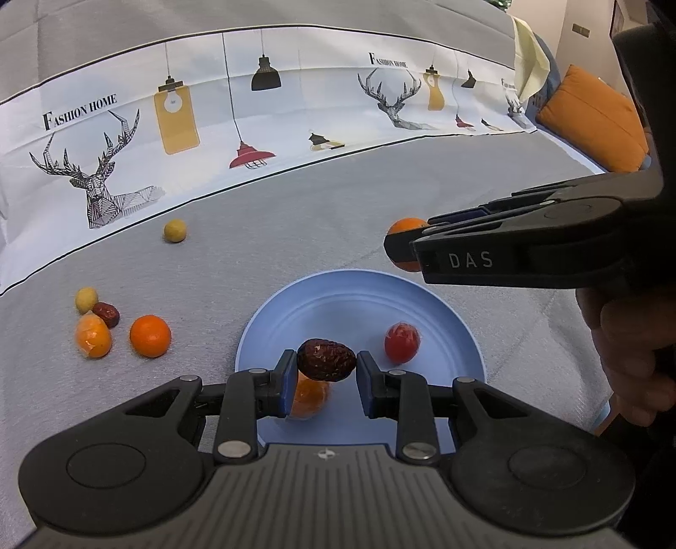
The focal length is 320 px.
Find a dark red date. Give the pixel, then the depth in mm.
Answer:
(327, 360), 144 mm

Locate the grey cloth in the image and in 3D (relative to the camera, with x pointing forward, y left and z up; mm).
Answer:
[296,237], at (359, 38, 50)

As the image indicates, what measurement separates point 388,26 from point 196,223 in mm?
594

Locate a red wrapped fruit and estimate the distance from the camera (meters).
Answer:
(403, 342), 0.247 meters

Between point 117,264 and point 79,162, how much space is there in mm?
218

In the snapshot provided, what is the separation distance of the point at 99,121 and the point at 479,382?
552 mm

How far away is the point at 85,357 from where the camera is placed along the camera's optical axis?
0.731 ft

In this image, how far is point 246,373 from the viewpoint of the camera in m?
0.10

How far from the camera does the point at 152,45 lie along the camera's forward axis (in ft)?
1.07

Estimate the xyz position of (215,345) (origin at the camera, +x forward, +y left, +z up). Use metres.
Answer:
(0.258, 0.099, -0.056)

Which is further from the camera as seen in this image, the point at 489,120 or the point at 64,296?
the point at 489,120

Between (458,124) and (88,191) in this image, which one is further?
(458,124)

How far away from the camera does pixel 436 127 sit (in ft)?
2.21

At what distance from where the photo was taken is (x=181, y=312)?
0.28m

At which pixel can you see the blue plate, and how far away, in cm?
(339, 303), 29.1 cm

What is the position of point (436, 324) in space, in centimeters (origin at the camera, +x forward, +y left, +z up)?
(27.8, -9.9, -4.0)

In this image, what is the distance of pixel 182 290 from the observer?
0.963 feet

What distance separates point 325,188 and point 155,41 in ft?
1.24

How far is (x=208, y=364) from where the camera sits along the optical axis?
0.24 meters

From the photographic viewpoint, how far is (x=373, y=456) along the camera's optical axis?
0.06 metres

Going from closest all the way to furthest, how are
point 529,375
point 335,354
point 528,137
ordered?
1. point 335,354
2. point 529,375
3. point 528,137
